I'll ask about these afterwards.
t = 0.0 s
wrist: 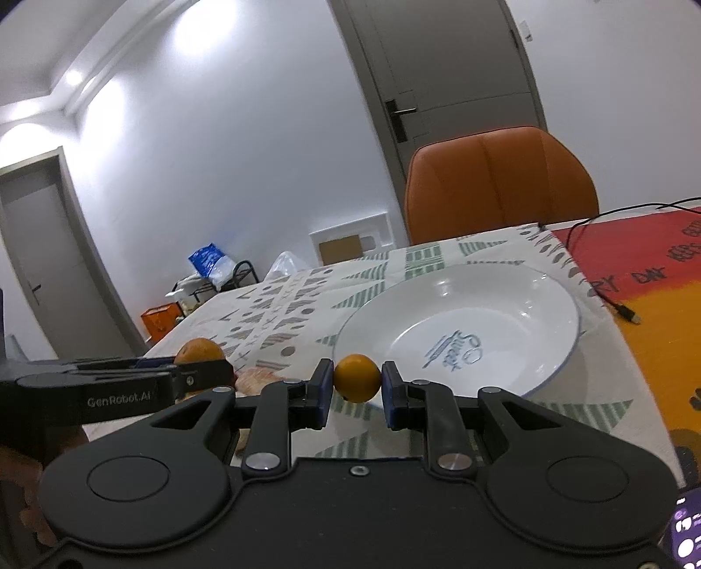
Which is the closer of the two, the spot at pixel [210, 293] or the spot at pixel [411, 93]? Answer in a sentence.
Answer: Between the spot at pixel [210, 293] and the spot at pixel [411, 93], the one that comes first in depth is the spot at pixel [411, 93].
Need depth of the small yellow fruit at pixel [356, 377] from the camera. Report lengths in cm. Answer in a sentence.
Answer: The range from the camera to the small yellow fruit at pixel [356, 377] is 13 cm.
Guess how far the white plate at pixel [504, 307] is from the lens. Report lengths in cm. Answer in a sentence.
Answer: The photo places the white plate at pixel [504, 307] at a depth of 29 cm.
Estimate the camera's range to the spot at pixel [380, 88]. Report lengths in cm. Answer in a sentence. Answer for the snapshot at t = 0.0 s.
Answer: The distance from the camera to the spot at pixel [380, 88] is 145 cm.
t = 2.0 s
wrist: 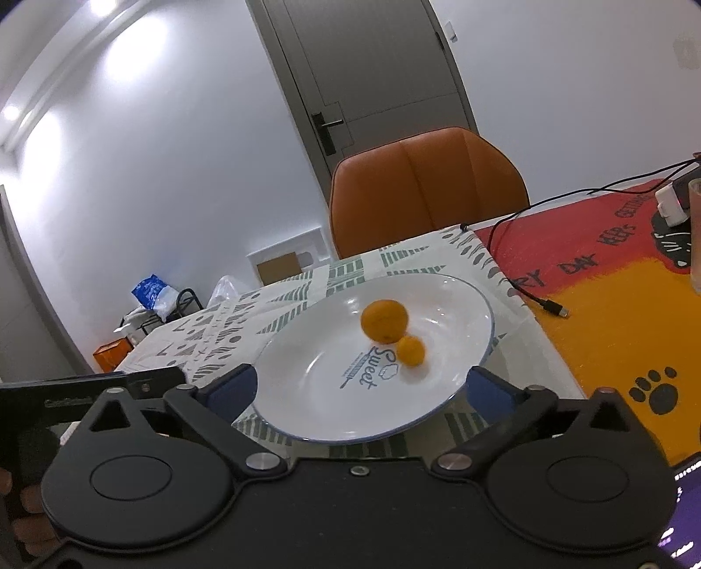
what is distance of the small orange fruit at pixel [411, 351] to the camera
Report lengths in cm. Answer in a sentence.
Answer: The estimated depth of the small orange fruit at pixel [411, 351] from the camera is 26 cm.
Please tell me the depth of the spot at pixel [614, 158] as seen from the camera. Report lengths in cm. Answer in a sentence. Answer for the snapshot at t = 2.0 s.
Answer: The spot at pixel [614, 158] sits 61 cm from the camera.
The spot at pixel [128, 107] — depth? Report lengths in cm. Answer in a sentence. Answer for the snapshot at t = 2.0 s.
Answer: Relative to the camera, the spot at pixel [128, 107] sits at a depth of 141 cm.
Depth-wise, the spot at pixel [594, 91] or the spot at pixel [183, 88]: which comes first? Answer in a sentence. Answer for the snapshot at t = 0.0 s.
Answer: Weighing the spot at pixel [594, 91] against the spot at pixel [183, 88] for camera distance, the nearer is the spot at pixel [594, 91].
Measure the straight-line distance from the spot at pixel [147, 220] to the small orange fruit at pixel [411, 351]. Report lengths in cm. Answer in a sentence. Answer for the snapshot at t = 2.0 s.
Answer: The spot at pixel [147, 220] and the small orange fruit at pixel [411, 351] sit about 208 cm from each other.
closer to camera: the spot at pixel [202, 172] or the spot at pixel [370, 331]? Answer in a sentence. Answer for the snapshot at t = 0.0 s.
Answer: Comparing the spot at pixel [202, 172] with the spot at pixel [370, 331], the nearer to the camera is the spot at pixel [370, 331].
